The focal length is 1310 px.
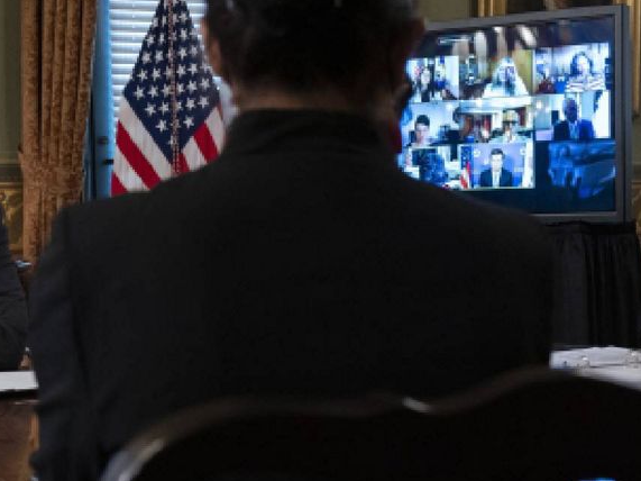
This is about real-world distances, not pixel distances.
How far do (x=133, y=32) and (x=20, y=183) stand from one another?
96cm

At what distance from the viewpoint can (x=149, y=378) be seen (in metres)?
1.06

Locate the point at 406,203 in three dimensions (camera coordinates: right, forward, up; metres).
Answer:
(0.07, 1.07, 0.03)

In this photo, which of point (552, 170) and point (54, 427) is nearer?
point (54, 427)

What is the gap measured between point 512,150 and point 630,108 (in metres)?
0.63

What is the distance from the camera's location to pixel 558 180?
652 cm

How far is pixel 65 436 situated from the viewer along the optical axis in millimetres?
1135

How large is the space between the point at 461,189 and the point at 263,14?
5585mm

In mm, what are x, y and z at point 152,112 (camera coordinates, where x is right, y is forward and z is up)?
(-761, 5943, 577)

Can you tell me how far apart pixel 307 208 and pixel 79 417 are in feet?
0.89

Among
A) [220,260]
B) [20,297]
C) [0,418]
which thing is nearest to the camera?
[220,260]

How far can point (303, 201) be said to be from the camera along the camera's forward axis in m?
1.05

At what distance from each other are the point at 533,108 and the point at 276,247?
5.71m

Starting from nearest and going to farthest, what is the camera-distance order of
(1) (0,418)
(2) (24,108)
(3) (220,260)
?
(3) (220,260) → (1) (0,418) → (2) (24,108)

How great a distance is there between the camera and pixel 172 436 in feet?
2.24

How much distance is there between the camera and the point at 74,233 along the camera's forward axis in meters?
1.10

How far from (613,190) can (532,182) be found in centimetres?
42

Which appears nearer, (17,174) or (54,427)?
(54,427)

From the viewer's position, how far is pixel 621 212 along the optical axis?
21.0ft

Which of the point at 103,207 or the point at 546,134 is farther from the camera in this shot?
the point at 546,134

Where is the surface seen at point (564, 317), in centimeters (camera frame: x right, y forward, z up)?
(124, 663, -39)

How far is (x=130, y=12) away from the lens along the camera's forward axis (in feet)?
21.6

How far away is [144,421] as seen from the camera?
3.53 feet
